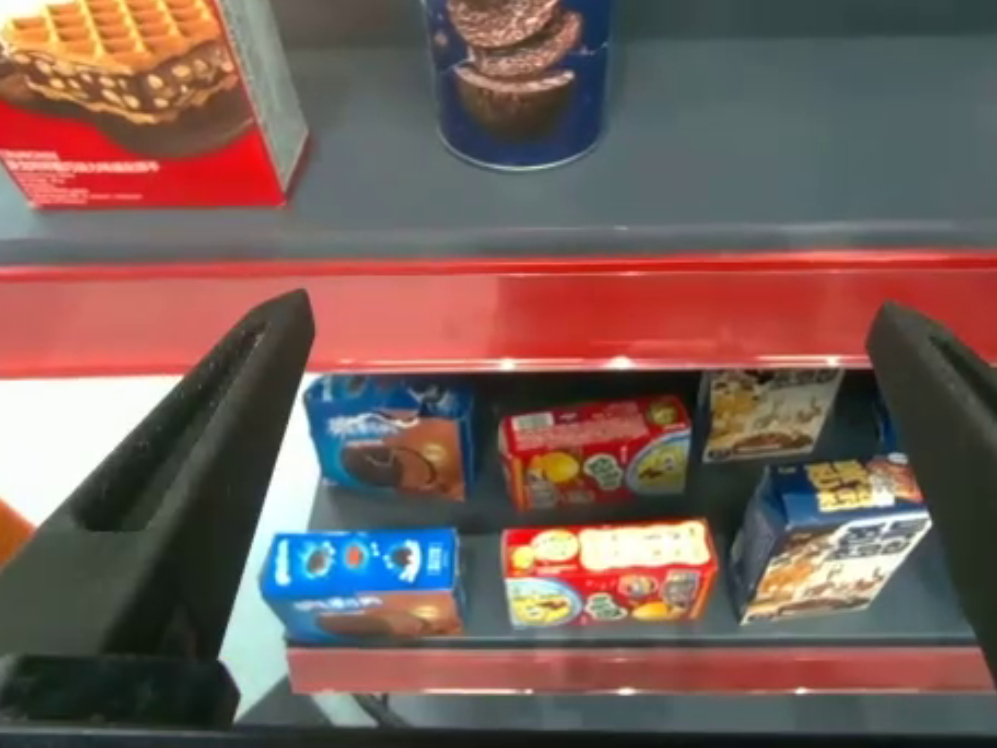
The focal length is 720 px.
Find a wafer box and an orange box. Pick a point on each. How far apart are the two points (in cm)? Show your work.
Wafer box: pixel (108, 60), depth ≈ 22.6 cm
Orange box: pixel (604, 574), depth ≈ 52.9 cm
Difference across the image ≈ 31.3 cm
Depth difference = 52.9 − 22.6 = 30.3 cm
Straight-line distance = √(difference across the image² + depth difference²) = √(31.3² + 30.3²) = 43.6 cm
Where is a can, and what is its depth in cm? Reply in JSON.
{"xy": [517, 12], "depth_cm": 23.8}
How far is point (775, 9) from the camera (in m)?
0.351
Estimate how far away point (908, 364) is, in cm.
11.3
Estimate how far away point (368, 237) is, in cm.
25.2
